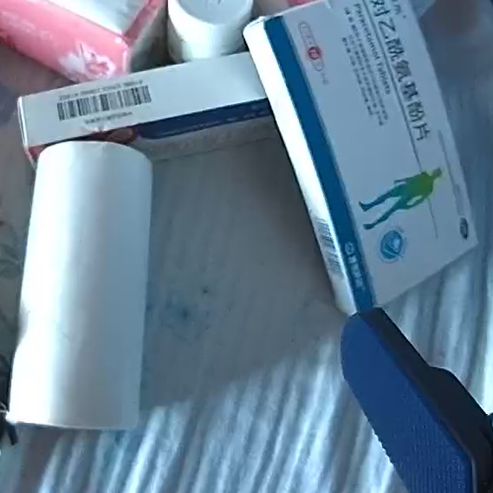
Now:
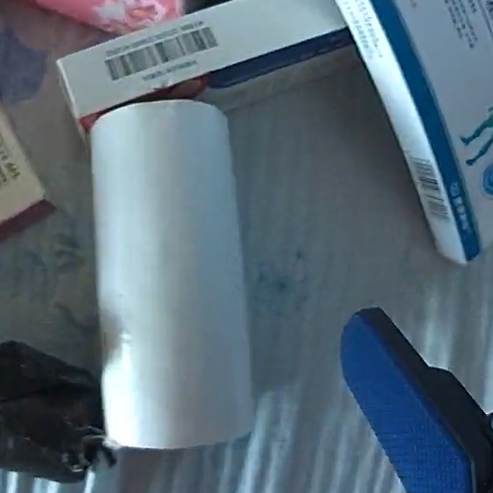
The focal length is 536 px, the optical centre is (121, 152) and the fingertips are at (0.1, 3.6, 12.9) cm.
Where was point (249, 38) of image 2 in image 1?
[181, 99]
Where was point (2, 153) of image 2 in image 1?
out of view
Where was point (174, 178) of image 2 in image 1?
[96, 205]
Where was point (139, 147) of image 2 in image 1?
[71, 178]
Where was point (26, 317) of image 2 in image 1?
out of view
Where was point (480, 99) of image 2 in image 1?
[385, 171]
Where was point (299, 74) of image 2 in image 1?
[229, 135]
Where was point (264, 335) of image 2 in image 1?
[164, 354]
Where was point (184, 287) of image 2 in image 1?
[93, 301]
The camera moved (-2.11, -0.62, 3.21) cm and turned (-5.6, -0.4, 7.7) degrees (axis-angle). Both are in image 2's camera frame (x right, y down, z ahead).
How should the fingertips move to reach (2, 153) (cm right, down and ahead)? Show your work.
Same point in image 1: out of view, so can't triangulate
Depth ≈ 18.7 cm
Right of the camera = (x - centre x) · depth / focal length = (2 - 121) · 18.7 / 536 = -4.2 cm
Down from the camera = (y - centre y) · depth / focal length = (153 - 152) · 18.7 / 536 = 0.0 cm
Offset = (right, down, depth) - fingertips = (-4.2, 0.0, 18.7) - (0.1, 3.6, 12.9) = (-4.3, -3.6, 5.8) cm
Between the fingers? no
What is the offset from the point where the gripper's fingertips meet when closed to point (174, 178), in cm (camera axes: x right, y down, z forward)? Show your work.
Same point in image 1: (96, 205)
Lens distortion: small
With the camera's turn undone = (96, 205) rotated by (5.6, 0.4, -7.7) degrees = (104, 155)
Disparity in x = 104 - 174 = -70 px
Pixels from centre = 104 - 121 = -17 px
Depth = (focal length · move right - pixels from centre · move ahead) / disparity = (536 · (-2.11) - (-17) · 3.21) / (-70) = (-1130.96 - (-54.57)) / (-70) = -1076.39 / (-70) = 15.4 cm
Right of the camera = (x - centre x) · depth / focal length = (174 - 121) · 15.4 / 536 = 1.5 cm
Down from the camera = (y - centre y) · depth / focal length = (178 - 152) · 15.4 / 536 = 0.7 cm
Offset = (right, down, depth) - fingertips = (1.5, 0.7, 15.4) - (0.1, 3.6, 12.9) = (1.4, -2.9, 2.5) cm
Between the fingers? no
